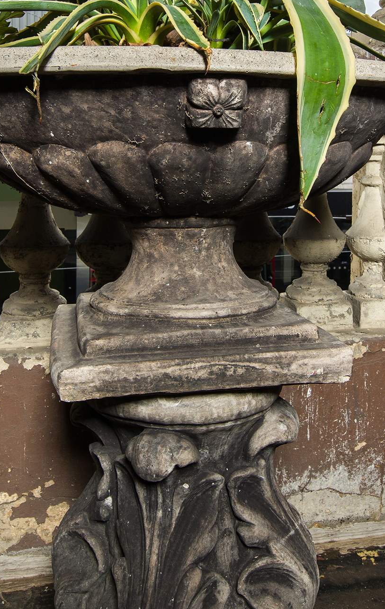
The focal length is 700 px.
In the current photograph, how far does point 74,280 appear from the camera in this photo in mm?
5419

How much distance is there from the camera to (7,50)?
952mm

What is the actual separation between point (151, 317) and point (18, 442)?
0.87 m

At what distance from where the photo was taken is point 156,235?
4.15ft

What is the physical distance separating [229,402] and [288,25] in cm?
63

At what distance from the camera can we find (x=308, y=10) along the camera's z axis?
39.2 inches

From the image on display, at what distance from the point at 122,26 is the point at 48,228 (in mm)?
936

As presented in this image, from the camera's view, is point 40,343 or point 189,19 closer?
point 189,19

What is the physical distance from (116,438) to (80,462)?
68cm

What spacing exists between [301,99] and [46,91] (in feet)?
1.20

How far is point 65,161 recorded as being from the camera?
107cm

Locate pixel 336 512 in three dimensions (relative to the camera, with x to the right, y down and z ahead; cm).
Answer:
(45, 65, 218)

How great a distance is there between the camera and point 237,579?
4.23 ft

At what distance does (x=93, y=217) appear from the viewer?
2.01 metres

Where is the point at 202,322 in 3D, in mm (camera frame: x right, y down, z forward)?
(17, 31, 1230)

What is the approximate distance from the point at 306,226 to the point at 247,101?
1.17 metres

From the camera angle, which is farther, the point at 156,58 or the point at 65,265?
the point at 65,265

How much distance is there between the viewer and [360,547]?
7.04ft

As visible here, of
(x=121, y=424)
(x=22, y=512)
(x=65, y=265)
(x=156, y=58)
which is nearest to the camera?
(x=156, y=58)

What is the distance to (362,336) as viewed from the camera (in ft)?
6.92

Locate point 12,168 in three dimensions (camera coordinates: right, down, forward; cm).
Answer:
(-29, -22, 110)

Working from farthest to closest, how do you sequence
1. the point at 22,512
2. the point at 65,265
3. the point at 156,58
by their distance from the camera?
1. the point at 65,265
2. the point at 22,512
3. the point at 156,58

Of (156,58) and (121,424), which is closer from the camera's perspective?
(156,58)
